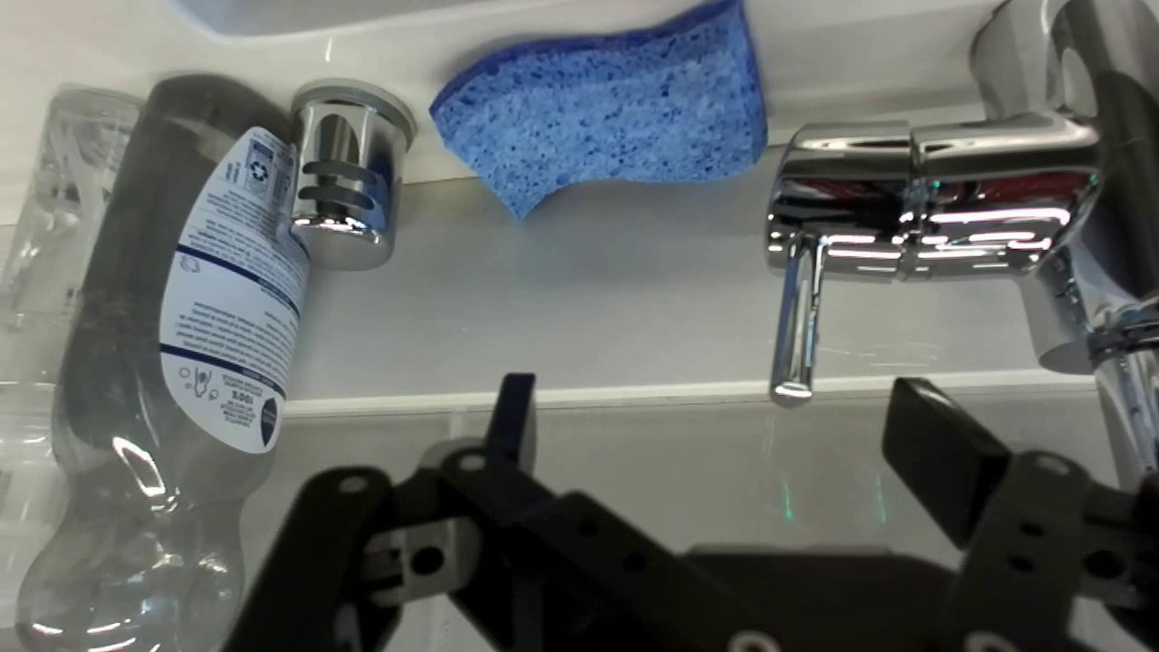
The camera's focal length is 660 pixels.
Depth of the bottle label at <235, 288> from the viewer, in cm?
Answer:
The estimated depth of the bottle label at <235, 288> from the camera is 22.5 centimetres.
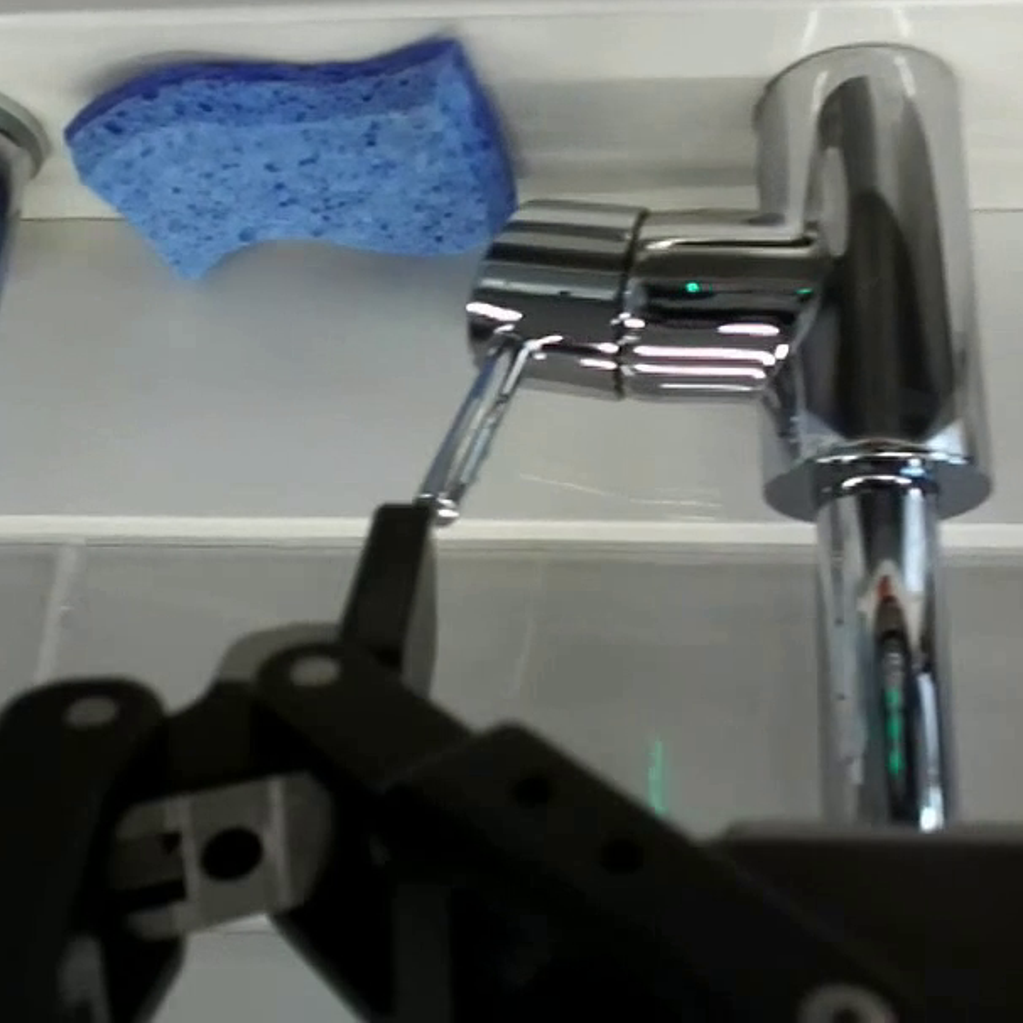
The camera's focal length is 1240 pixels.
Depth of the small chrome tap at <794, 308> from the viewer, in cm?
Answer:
The estimated depth of the small chrome tap at <794, 308> from the camera is 29.2 centimetres.
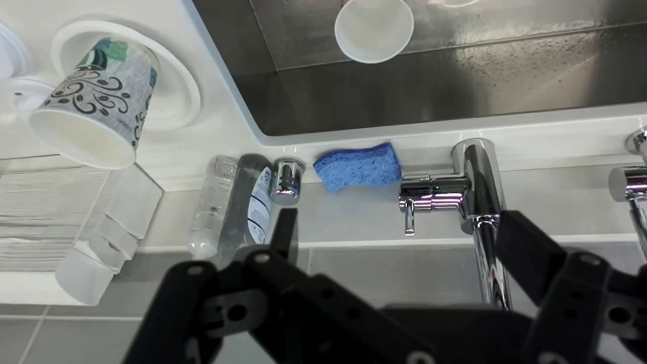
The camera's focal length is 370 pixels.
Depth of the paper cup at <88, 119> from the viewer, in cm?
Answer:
The estimated depth of the paper cup at <88, 119> from the camera is 30.6 centimetres.
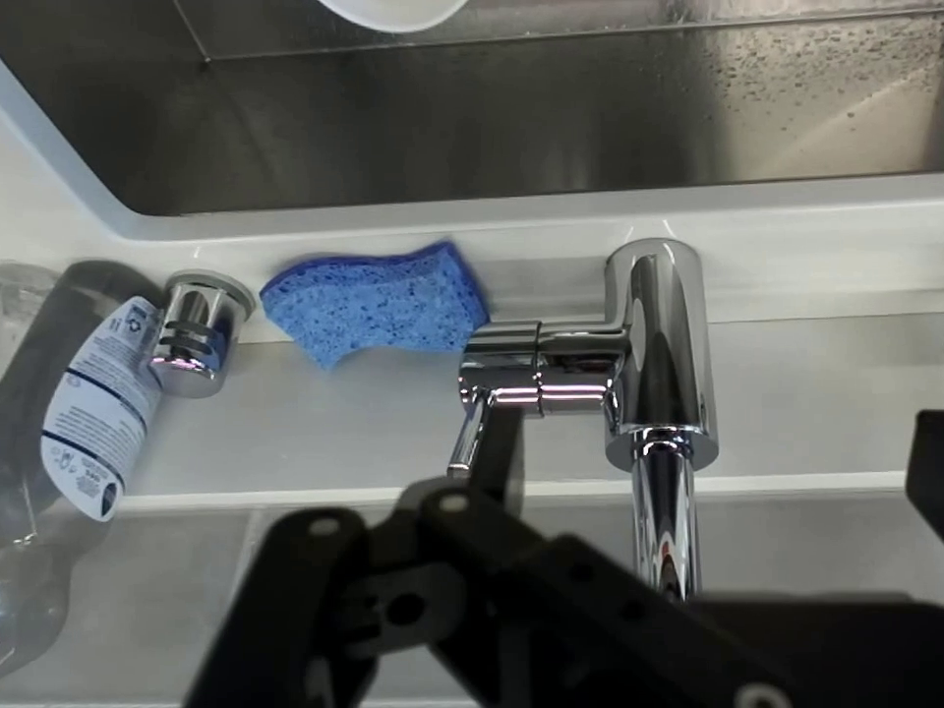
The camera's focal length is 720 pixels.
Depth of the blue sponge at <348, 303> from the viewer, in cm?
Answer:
The estimated depth of the blue sponge at <348, 303> from the camera is 38.9 centimetres.
